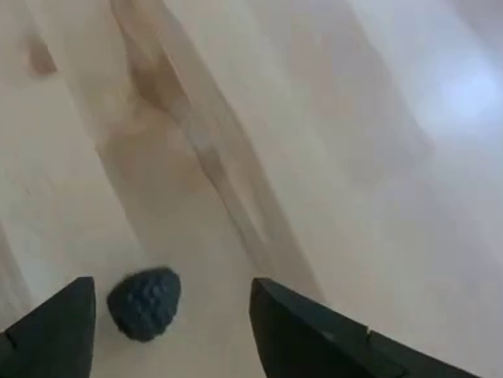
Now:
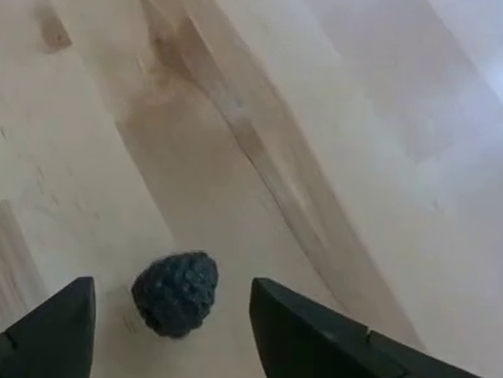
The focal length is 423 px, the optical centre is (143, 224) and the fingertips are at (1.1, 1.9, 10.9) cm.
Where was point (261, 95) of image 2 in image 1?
[226, 126]
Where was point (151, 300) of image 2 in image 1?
[124, 310]
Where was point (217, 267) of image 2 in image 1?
[180, 281]
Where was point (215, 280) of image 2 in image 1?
[178, 292]
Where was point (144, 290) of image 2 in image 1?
[117, 301]
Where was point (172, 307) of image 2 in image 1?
[141, 316]
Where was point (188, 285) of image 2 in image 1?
[154, 298]
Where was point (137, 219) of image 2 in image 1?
[112, 236]
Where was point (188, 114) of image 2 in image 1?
[160, 141]
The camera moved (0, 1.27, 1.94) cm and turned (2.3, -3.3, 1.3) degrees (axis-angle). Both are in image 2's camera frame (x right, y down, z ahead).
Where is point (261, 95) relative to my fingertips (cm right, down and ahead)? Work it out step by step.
In image 1: (226, 126)
Lens distortion: small
Corrected for the turn = (226, 126) rotated by (-2.3, 3.3, -1.3) degrees = (249, 140)
Disparity in y = 140 - 95 = 45 px
Pixels from centre = 140 - 224 = -84 px
Depth = (focal length × move down - pixels from centre × move ahead) / disparity = (423 × 1.27 - (-84) × 1.94) / 45 = (537.21 - (-162.96)) / 45 = 700.17 / 45 = 15.6 cm
Right of the camera = (x - centre x) × depth / focal length = (261 - 143) × 15.6 / 423 = 4.4 cm
Down from the camera = (y - centre y) × depth / focal length = (95 - 224) × 15.6 / 423 = -4.8 cm
From the fingertips = (right, down, depth) - fingertips = (4.4, -4.8, 15.6) - (1.1, 1.9, 10.9) = (3.3, -6.7, 4.7) cm
Is that point where the fingertips would close? no
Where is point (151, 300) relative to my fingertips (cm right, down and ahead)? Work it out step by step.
In image 1: (124, 310)
Lens distortion: small
Corrected for the turn = (124, 310) rotated by (-2.3, 3.3, -1.3) degrees = (150, 328)
Disparity in y = 328 - 300 = 28 px
Pixels from centre = 328 - 224 = 104 px
Depth = (focal length × move down - pixels from centre × move ahead) / disparity = (423 × 1.27 - 104 × 1.94) / 28 = (537.21 - 201.76) / 28 = 335.45 / 28 = 12.0 cm
Right of the camera = (x - centre x) × depth / focal length = (151 - 143) × 12.0 / 423 = 0.2 cm
Down from the camera = (y - centre y) × depth / focal length = (300 - 224) × 12.0 / 423 = 2.2 cm
From the fingertips = (right, down, depth) - fingertips = (0.2, 2.2, 12.0) - (1.1, 1.9, 10.9) = (-0.9, 0.3, 1.1) cm
Is that point where the fingertips would close? maybe
